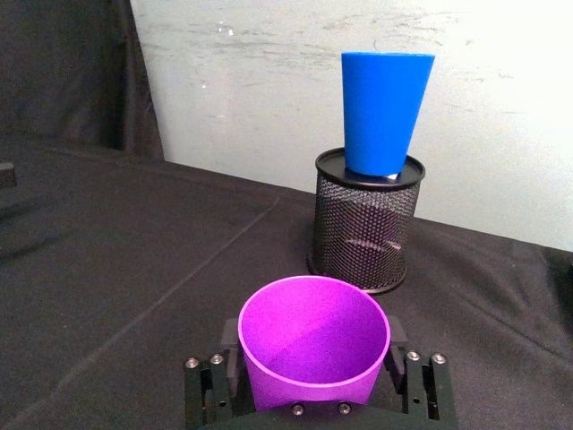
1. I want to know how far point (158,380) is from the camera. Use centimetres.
21.2 cm
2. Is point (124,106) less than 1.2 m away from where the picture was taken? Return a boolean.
True
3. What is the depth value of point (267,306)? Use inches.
6.1 in
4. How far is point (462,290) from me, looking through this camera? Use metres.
0.288 m
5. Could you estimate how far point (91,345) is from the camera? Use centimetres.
23.4 cm
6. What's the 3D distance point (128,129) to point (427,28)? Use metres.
0.695 m
